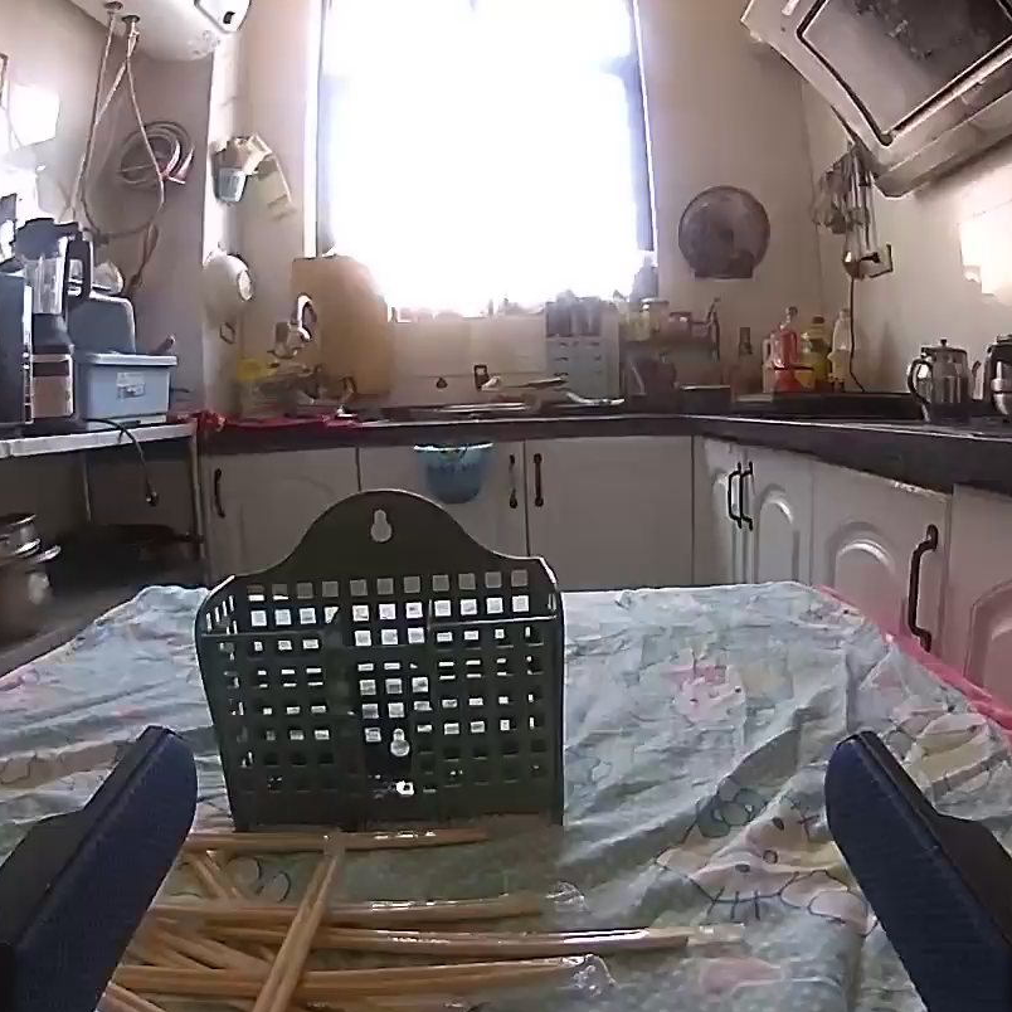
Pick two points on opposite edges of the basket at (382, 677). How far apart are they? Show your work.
True size ≈ 17.5 cm
Opposite edges: (201, 663), (563, 654)
Size in the image = √((563 - 201)² + (663 - 654)²) = 362 px
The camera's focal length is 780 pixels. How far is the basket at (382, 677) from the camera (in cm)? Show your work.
Depth = focal length × true size / size in the image = 780 × 17.5 / 362 = 37.7 cm
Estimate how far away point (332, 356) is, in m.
2.34
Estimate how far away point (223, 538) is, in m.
1.92
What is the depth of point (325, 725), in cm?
36.1
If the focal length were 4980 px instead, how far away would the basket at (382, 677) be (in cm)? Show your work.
Depth = focal length × true size / size in the image = 4980 × 17.5 / 362 = 240.7 cm
